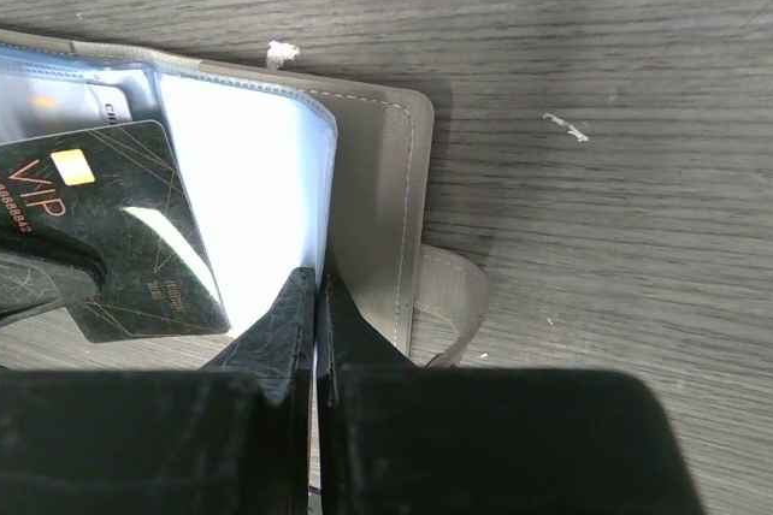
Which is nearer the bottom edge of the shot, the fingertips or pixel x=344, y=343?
Pixel x=344, y=343.
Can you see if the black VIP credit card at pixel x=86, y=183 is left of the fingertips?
Yes.
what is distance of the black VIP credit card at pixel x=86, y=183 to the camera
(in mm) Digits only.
149
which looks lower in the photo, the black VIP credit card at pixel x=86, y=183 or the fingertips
The fingertips.
